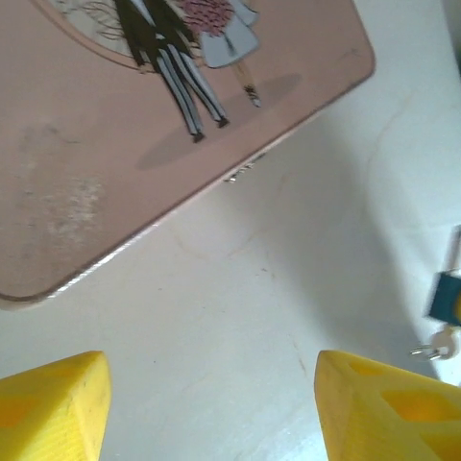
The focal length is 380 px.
- side shift to align with the pink box at 61,134 (cm; positive means right): -5.0
- the pink box at 61,134 offset from the gripper tips along pointing direction (cm): 5.6
- the pink box at 61,134 height off gripper centerline, wrist view (cm; count up as positive): +4.6
